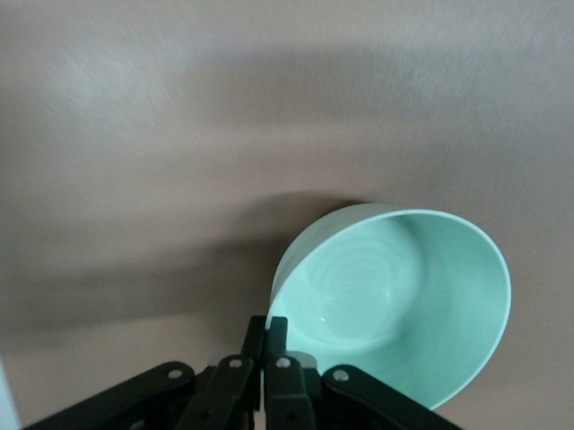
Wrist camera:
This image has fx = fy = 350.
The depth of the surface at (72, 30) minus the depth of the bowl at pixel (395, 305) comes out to -6 cm.
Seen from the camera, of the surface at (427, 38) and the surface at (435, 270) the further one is the surface at (435, 270).
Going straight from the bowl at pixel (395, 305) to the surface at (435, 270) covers 3 cm.
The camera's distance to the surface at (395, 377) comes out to 20 cm.
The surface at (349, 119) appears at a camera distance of 18 cm.
